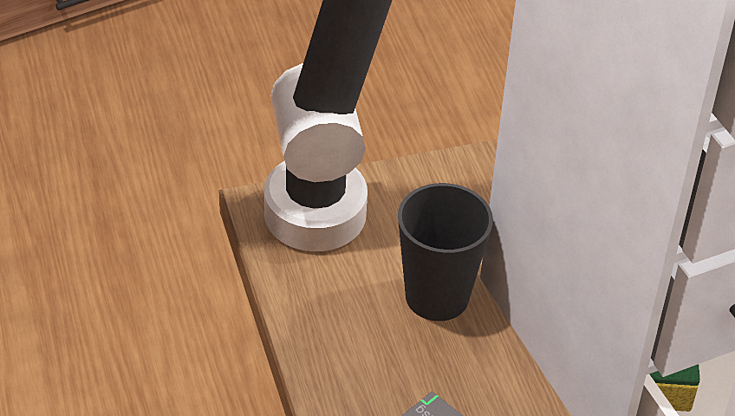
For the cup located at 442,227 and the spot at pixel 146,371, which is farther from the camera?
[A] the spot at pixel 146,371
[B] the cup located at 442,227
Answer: [A]
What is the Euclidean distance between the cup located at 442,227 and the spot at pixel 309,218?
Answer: 0.3 ft
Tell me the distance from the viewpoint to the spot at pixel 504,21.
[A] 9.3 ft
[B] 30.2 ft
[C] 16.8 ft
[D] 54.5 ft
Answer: [A]
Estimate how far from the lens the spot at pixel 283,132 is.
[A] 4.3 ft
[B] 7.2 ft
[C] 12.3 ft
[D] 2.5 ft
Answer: [A]
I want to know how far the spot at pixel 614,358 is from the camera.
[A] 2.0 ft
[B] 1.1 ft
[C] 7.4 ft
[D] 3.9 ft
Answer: [D]
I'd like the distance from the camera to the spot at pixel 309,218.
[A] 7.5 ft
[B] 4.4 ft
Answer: [B]
